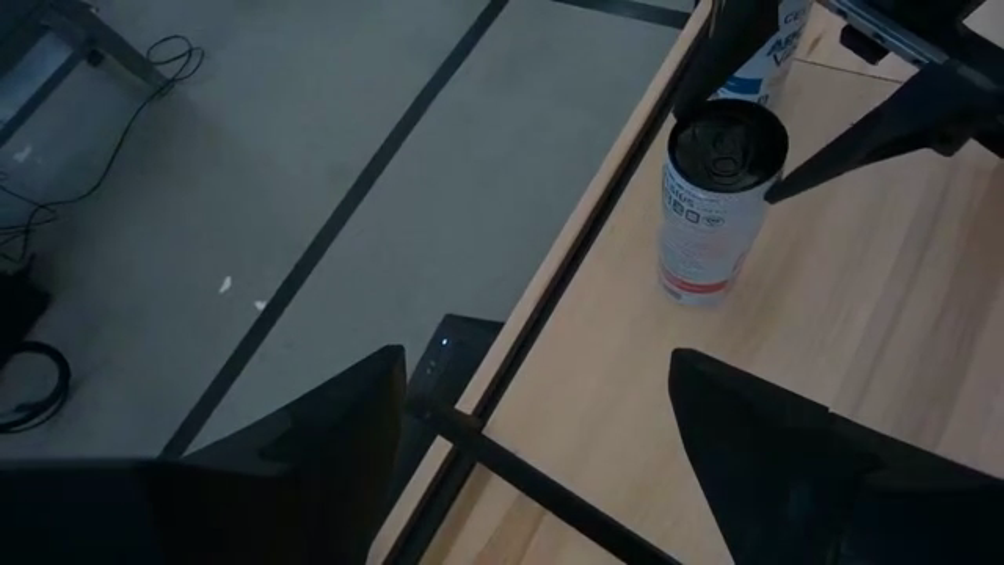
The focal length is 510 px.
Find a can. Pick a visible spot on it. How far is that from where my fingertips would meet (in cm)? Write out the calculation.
Where the fingertips would meet: pixel (552, 376), depth ≈ 11.0 cm
Can: pixel (727, 148), depth ≈ 24.2 cm
Ahead = object depth − fingertip depth = 24.2 − 11.0 = 13.2 cm
Right of the fingertips ≈ 9.6 cm
Down from the fingertips ≈ -8.6 cm
Total distance = √(ahead² + right² + down²) = √(13.2² + 9.6² + (-8.6)²) = 18.4 cm
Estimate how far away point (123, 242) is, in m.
1.862
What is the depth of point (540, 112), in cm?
162.5
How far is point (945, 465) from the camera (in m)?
0.063
